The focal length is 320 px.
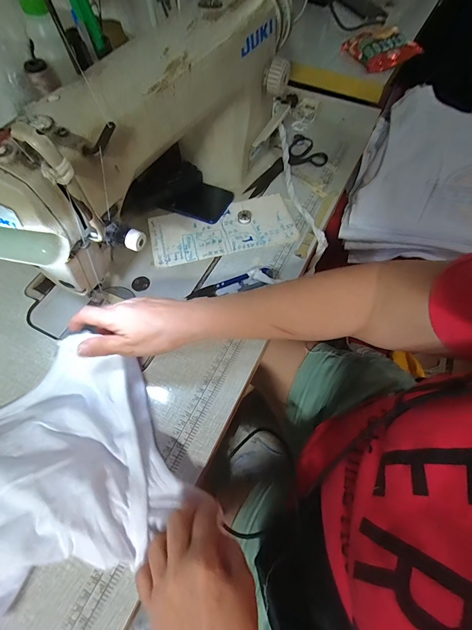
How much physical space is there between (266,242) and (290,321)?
179 millimetres

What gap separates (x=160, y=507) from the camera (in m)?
0.29

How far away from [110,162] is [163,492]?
297 mm

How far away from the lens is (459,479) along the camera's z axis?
0.730ft

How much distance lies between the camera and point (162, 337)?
1.015ft

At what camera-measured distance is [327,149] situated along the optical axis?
586mm

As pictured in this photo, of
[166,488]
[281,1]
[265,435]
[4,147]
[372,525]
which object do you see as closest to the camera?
[4,147]

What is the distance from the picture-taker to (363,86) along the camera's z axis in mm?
759

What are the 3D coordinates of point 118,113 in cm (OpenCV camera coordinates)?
(-9.9, -17.0, 26.7)

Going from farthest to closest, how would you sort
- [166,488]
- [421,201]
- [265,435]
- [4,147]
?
1. [265,435]
2. [421,201]
3. [166,488]
4. [4,147]

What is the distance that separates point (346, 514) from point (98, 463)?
0.800 feet

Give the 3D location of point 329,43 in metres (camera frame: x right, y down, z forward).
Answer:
(0.244, -0.708, 0.825)

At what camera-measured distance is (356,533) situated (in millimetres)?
268

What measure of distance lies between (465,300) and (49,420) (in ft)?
1.29

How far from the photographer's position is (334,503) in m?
0.33

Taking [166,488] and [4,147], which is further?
[166,488]

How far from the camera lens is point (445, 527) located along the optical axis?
21.7 cm

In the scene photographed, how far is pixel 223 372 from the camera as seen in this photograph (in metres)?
0.37

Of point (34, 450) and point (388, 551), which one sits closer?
point (388, 551)

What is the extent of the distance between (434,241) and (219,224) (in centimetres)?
38.0

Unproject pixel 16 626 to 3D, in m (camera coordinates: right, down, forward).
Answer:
(-0.183, 0.260, 0.264)

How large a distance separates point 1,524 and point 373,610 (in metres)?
0.29
